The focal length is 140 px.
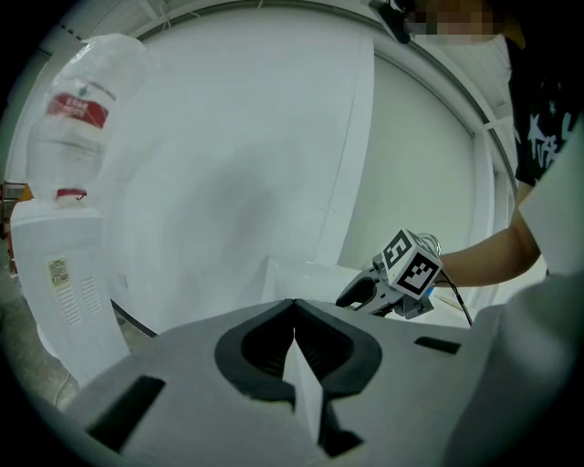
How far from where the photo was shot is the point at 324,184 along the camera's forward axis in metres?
0.467

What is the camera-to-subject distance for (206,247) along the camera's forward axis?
18.57 inches

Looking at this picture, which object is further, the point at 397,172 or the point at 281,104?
the point at 397,172

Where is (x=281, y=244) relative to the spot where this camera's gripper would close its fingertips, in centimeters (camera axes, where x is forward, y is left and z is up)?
(37.4, 4.7, 1.0)

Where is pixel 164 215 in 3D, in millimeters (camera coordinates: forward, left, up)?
(447, 529, 71)

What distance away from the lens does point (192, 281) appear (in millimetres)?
485

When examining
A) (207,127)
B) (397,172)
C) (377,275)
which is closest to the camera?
(377,275)

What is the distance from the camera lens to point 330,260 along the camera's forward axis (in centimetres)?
49.9

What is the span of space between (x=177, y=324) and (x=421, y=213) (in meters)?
1.520

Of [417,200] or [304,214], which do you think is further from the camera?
[417,200]

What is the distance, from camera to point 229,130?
16.86 inches

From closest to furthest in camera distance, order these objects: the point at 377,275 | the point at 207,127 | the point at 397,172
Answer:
the point at 377,275, the point at 207,127, the point at 397,172

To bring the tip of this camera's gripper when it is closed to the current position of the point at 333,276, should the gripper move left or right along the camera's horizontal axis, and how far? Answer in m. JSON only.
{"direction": "right", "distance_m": 0.131}

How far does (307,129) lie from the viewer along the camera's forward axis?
44.3 cm

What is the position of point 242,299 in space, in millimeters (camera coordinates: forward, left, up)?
(502, 201, -268)

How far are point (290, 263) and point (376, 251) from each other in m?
0.480

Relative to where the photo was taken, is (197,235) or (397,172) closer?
(197,235)

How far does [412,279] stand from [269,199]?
43.9cm

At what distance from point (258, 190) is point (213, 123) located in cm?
35.4

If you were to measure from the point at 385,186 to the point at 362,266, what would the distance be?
1.451ft

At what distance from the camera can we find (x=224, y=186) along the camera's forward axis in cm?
45.1

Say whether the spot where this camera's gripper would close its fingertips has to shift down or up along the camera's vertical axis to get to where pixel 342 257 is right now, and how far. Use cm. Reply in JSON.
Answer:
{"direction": "down", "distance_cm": 6.8}

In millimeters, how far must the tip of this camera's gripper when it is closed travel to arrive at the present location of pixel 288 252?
379

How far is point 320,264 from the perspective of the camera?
1.634ft

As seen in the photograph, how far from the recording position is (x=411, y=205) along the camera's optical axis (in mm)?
655

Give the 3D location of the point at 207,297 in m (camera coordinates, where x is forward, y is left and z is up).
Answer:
(0.496, 0.358, -0.275)

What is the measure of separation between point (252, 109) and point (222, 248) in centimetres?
55.4
